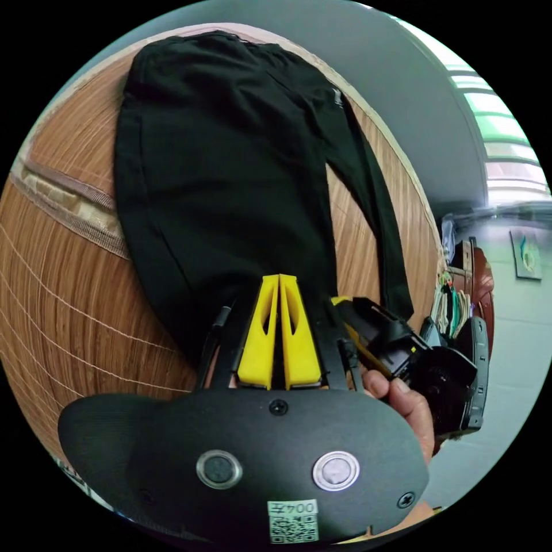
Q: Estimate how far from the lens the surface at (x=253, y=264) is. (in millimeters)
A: 175 millimeters
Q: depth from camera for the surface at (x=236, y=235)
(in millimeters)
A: 162 millimeters
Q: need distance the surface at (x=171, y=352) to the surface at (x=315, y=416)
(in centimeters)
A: 15.8 centimeters
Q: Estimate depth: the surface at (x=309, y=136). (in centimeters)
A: 17.9 centimeters
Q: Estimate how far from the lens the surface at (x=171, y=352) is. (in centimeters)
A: 13.6 centimeters
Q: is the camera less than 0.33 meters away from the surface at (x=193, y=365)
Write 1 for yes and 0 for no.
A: 1
